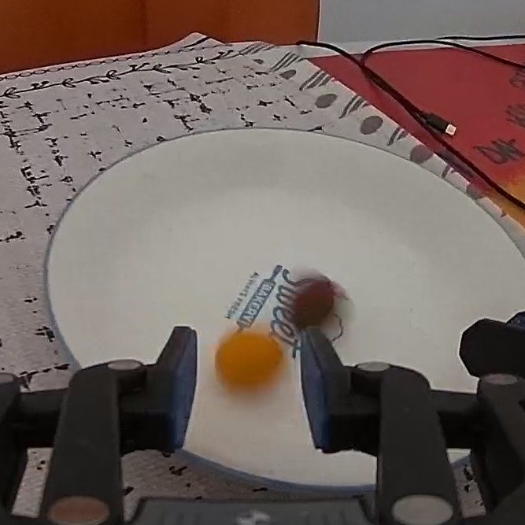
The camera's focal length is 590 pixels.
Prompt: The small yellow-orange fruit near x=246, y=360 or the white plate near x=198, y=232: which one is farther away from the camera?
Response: The white plate

